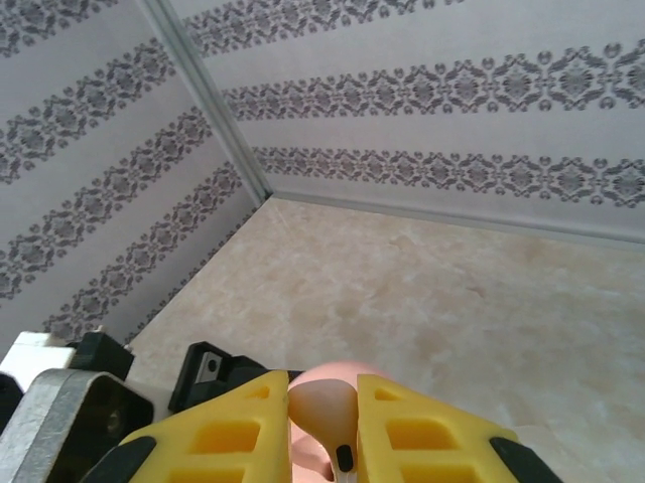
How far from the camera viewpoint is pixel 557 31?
0.400 metres

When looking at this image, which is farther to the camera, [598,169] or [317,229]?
[317,229]

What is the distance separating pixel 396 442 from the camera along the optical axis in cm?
7.1

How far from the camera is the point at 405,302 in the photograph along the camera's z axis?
1.800ft

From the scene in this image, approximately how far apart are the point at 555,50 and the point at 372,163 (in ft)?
1.069

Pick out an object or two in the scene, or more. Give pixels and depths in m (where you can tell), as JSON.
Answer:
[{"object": "pink case", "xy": [348, 371]}, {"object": "pale pink earbud", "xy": [325, 408], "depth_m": 0.087}]

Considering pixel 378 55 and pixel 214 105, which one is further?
pixel 214 105

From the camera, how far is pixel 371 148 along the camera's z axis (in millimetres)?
667

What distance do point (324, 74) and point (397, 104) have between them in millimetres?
128

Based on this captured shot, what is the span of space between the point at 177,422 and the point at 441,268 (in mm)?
536

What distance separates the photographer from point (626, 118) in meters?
0.419

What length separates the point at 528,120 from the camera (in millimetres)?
481

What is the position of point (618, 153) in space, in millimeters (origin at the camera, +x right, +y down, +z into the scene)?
(338, -106, 448)

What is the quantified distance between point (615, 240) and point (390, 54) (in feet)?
1.236

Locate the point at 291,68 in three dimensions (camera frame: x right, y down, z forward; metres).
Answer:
(-0.050, -0.288, 0.643)

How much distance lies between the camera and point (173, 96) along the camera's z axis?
755mm

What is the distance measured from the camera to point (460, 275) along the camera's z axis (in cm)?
54.8

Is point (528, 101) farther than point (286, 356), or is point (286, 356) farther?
point (286, 356)
